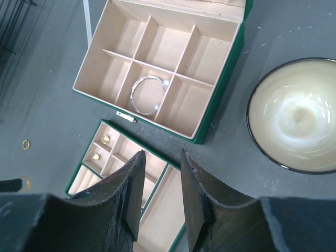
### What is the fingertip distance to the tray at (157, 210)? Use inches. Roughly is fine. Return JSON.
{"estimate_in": 8}

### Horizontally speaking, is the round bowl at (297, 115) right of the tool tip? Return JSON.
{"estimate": true}

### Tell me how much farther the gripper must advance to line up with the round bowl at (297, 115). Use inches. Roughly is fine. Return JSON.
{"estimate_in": 4}

